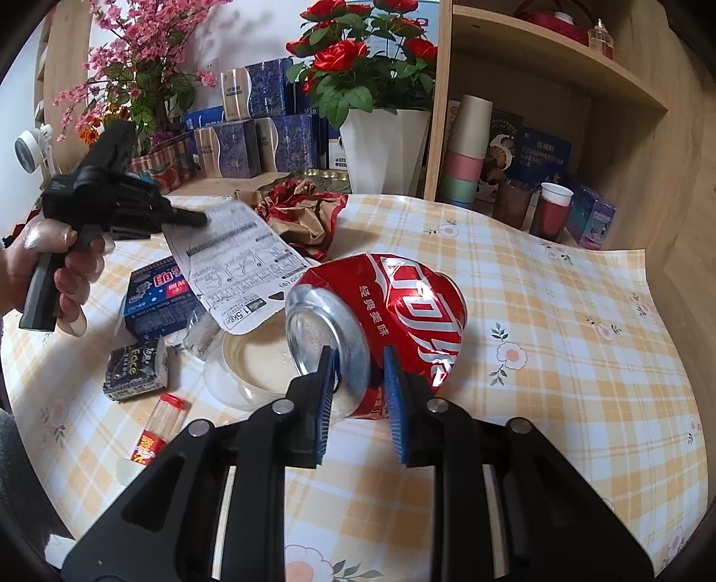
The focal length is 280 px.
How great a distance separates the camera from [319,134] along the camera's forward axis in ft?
2.085

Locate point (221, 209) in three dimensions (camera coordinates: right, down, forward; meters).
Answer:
(-0.160, -0.090, 0.285)

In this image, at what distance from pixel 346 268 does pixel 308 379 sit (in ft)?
0.224

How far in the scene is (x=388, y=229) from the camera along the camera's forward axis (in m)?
0.383

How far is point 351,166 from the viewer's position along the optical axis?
18.22 inches

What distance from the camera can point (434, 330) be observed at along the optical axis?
14.8 centimetres

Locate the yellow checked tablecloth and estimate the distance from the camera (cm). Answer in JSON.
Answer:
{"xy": [560, 314], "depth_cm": 25.5}

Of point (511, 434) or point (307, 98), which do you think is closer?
point (511, 434)

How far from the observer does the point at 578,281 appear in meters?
0.308

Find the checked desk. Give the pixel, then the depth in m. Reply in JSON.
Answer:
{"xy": [560, 286], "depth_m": 0.297}

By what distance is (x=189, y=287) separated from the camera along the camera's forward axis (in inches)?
8.36

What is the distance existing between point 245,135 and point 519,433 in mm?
781

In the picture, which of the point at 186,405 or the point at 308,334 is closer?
the point at 308,334

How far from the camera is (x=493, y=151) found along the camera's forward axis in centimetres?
50.0

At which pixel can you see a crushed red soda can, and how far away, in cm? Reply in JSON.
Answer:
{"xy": [402, 304], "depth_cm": 14.7}

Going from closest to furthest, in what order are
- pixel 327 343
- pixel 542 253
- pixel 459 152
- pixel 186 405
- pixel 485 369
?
pixel 327 343 → pixel 186 405 → pixel 485 369 → pixel 542 253 → pixel 459 152

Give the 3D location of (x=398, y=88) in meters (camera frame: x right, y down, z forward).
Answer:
(0.061, -0.302, 0.339)

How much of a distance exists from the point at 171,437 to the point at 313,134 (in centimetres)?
69.2

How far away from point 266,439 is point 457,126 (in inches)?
18.30

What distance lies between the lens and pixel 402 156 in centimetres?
42.6
